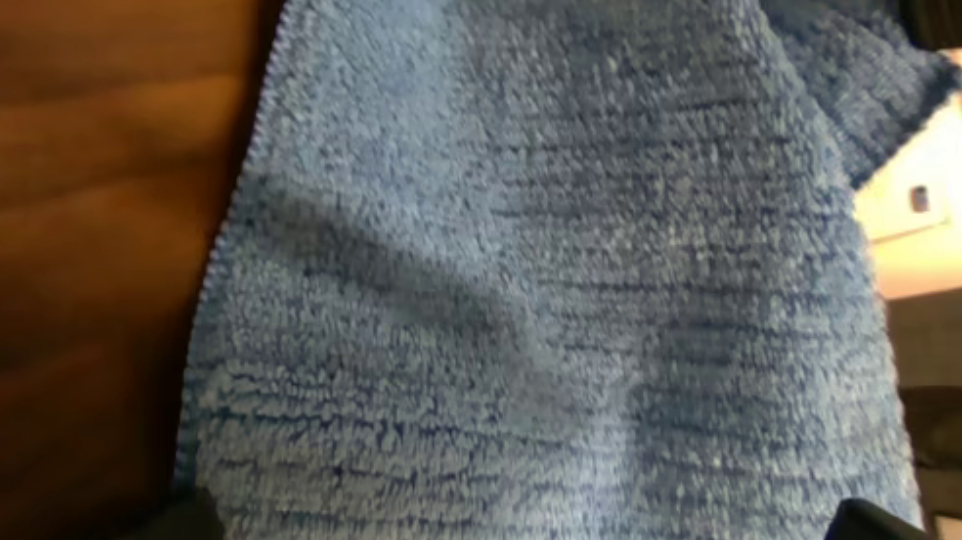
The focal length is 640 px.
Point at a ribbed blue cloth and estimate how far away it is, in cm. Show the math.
Position in the image: (540, 413)
Opposite edges: (212, 259), (881, 326)
Span in the image = sqrt((881 - 212)^2 + (326 - 259)^2) = 672 px
Physical span: about 13.1 cm
Depth = focal length * physical span / span in the image = 640 * 13.1 / 672 = 12.5 cm
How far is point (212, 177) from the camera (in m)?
0.12
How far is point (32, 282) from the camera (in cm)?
9.0
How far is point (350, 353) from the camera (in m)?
0.12
